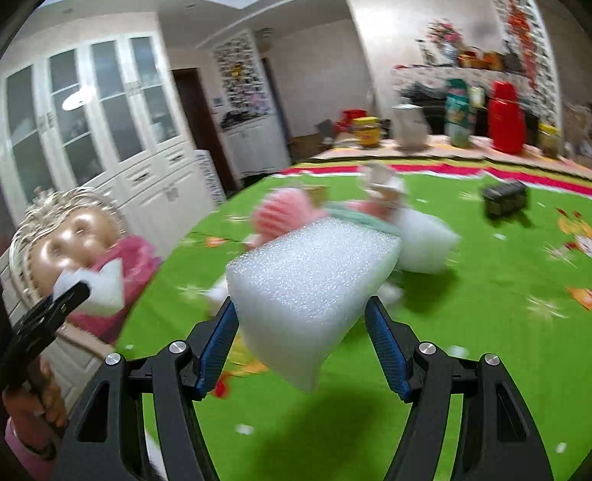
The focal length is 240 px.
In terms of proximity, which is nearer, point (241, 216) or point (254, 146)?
point (241, 216)

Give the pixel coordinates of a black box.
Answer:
(505,199)

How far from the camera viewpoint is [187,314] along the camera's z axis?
0.28 m

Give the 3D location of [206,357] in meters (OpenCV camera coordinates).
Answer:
(-0.030, 0.039, 0.068)

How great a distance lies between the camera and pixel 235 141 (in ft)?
10.65

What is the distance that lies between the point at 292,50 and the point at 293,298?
4436 millimetres

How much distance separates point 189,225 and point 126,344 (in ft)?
5.92

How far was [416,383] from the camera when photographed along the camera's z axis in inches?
2.19

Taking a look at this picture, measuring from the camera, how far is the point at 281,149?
3.28 metres

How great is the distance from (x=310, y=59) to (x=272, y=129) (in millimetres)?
1542

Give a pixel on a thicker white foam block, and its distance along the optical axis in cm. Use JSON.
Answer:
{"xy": [312, 281], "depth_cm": 9.6}

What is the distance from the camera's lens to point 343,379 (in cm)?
16.6

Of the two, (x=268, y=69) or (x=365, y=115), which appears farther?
(x=268, y=69)

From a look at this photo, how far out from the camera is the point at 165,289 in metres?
0.35

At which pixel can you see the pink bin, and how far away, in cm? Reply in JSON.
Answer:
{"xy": [137, 254], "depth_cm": 39.4}

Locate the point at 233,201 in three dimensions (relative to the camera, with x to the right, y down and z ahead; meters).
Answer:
(-0.167, -0.103, 0.612)

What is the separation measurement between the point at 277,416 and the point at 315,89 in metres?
4.25

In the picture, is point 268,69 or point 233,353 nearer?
point 233,353

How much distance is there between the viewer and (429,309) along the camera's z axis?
0.643 feet

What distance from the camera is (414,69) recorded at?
1616mm
